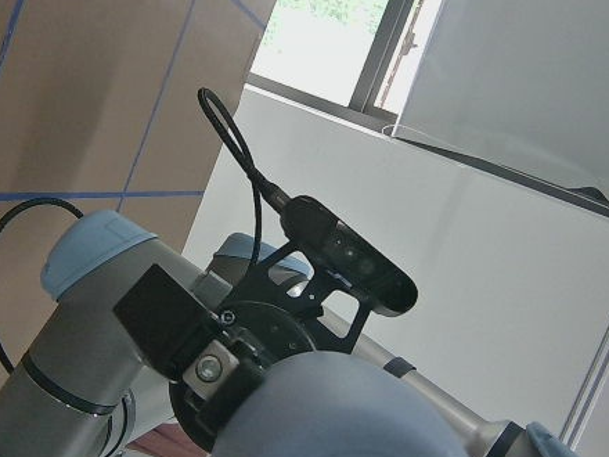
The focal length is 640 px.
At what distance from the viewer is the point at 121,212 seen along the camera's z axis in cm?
110.6

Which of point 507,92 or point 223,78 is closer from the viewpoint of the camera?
point 223,78

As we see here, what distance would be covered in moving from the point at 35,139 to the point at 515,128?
2096 millimetres

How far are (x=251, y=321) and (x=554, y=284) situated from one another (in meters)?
2.321

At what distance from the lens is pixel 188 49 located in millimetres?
1094

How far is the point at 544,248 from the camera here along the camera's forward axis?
96.15 inches

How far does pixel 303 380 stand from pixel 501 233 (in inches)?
92.45

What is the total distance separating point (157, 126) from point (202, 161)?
10.84 inches

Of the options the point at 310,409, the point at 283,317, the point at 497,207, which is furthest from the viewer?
the point at 497,207

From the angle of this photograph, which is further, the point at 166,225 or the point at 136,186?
the point at 166,225

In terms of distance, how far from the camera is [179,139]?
1.213 m

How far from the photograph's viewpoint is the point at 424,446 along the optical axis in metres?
0.235

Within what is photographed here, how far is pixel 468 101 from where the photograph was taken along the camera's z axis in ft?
8.353

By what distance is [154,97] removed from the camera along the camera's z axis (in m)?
1.049

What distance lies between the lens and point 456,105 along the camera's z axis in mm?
2558

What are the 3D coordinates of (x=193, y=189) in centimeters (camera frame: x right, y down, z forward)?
(-24.2, -8.6, 138.5)

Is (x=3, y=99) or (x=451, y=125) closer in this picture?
(x=3, y=99)

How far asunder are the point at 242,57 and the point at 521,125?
1513mm

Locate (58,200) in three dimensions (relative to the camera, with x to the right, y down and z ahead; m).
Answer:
(-0.323, -0.037, 0.836)

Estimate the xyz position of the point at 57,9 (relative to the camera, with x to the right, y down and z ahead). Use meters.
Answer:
(-0.288, -0.256, 0.727)

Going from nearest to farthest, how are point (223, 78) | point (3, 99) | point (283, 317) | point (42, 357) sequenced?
point (283, 317) → point (42, 357) → point (3, 99) → point (223, 78)

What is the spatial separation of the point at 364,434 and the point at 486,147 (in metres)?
2.450

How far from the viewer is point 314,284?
0.404 metres
